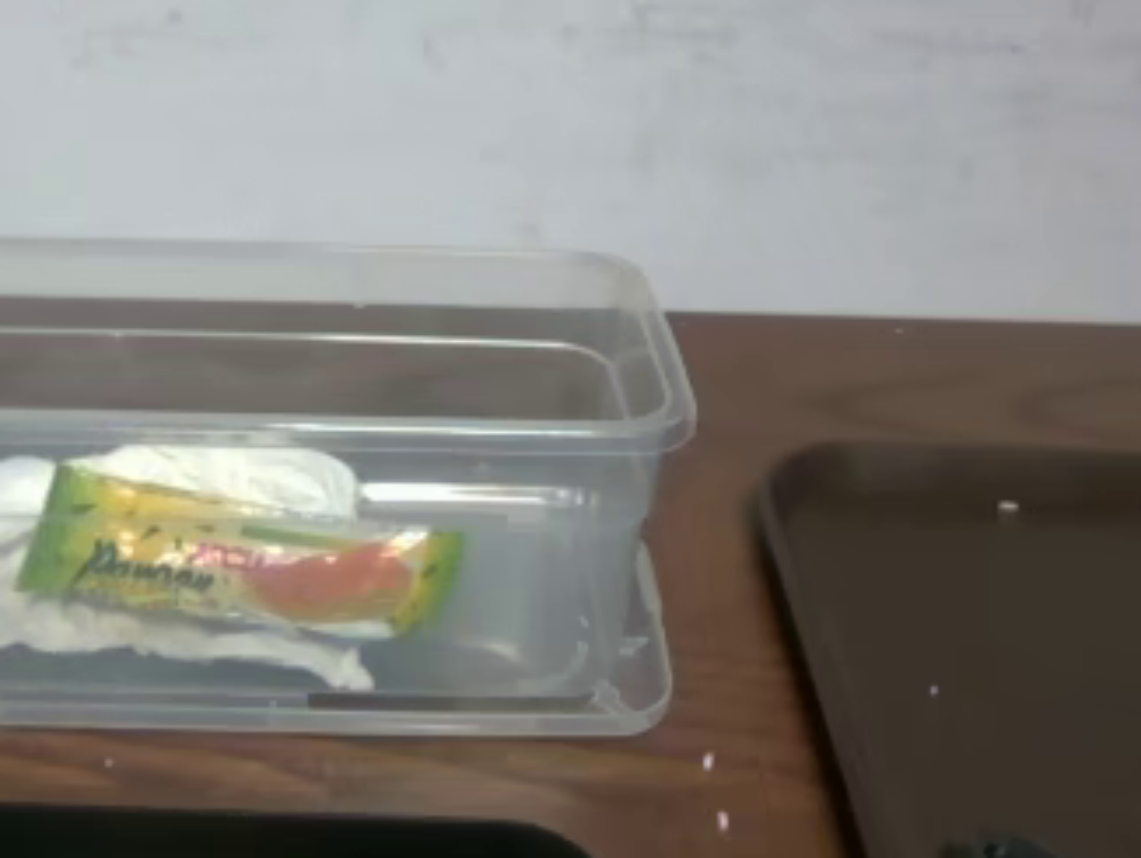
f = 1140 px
### What's the end-to-end length of the yellow-green snack wrapper located at (155, 548)?
11.4 cm

### From this vantage point, how far off is the yellow-green snack wrapper located at (155, 548)?
31.5 cm

